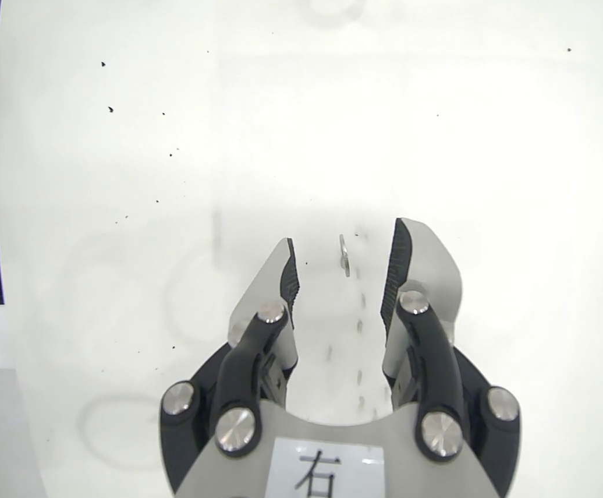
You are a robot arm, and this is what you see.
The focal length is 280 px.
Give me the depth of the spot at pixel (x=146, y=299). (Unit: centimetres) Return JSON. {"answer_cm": 16.3}
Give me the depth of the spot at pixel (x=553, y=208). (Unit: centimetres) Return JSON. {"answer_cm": 13.2}
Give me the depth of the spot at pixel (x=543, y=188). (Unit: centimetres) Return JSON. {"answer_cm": 13.1}
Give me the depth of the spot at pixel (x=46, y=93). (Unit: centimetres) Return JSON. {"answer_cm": 15.9}
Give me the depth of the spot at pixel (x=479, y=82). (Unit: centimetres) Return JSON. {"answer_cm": 13.0}
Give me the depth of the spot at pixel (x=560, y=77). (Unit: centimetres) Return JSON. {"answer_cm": 12.4}
